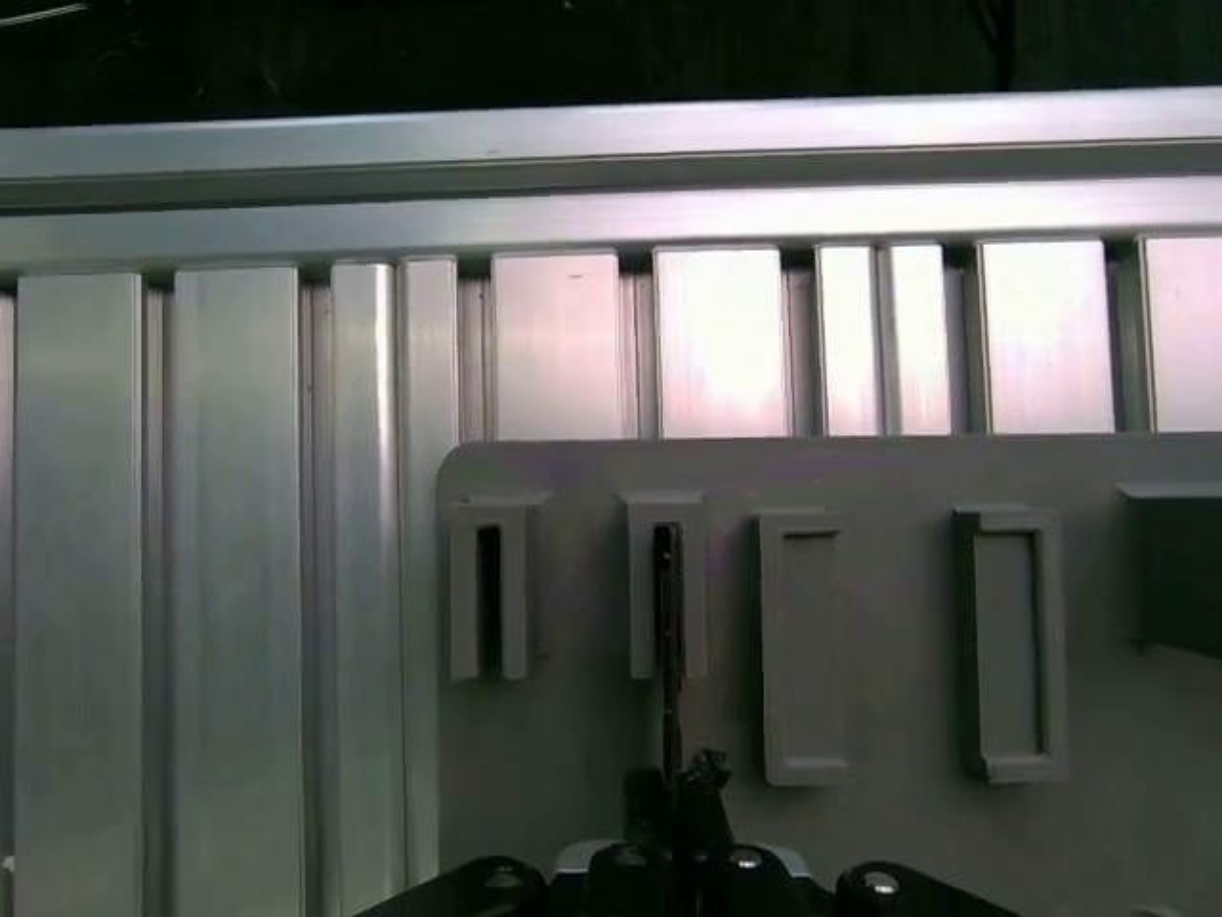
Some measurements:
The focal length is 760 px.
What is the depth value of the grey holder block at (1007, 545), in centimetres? 16.4 centimetres.
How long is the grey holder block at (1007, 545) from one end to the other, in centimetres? 5.8 centimetres.
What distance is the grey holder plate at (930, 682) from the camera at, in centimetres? 17.1 centimetres.
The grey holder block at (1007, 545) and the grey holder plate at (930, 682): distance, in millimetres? 36 millimetres.
